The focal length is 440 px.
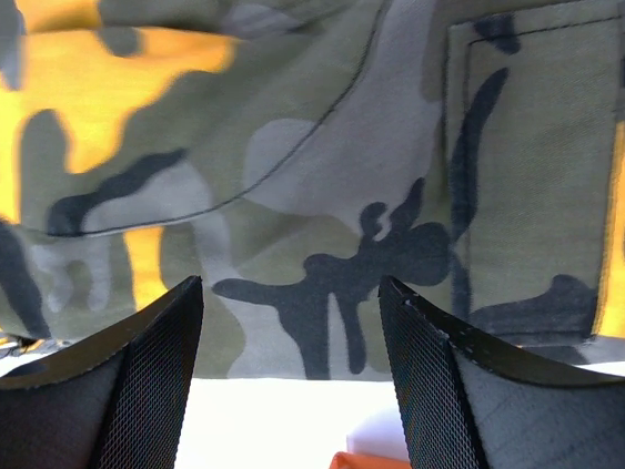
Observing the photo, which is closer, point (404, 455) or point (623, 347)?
point (623, 347)

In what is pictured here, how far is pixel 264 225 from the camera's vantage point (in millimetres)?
192

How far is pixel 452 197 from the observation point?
18.5 cm

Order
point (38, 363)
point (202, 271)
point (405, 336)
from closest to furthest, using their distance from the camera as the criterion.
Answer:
1. point (38, 363)
2. point (405, 336)
3. point (202, 271)

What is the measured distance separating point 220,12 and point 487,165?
12.9 centimetres

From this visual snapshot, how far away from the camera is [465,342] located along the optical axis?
3.55 inches

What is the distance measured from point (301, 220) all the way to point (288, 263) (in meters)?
0.024

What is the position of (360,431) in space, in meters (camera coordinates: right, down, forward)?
(0.027, 0.111, 0.246)

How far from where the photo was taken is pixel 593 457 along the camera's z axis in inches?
1.97

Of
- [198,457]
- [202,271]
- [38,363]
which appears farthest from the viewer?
[198,457]

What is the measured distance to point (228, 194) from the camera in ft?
0.611

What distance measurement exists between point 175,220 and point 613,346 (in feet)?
0.635

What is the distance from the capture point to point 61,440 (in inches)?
2.36

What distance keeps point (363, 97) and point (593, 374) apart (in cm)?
12.9

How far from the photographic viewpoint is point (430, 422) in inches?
3.82

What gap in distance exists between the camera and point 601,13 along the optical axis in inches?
6.00

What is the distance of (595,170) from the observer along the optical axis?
6.55 inches

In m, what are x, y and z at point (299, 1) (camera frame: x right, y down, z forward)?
(-0.005, -0.095, 0.174)

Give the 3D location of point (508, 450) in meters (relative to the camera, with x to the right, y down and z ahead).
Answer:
(0.028, 0.031, 0.063)

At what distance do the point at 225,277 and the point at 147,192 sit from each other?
0.174 ft

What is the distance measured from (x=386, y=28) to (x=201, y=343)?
177 mm

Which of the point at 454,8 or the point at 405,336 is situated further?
the point at 454,8

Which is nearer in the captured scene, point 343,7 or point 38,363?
point 38,363
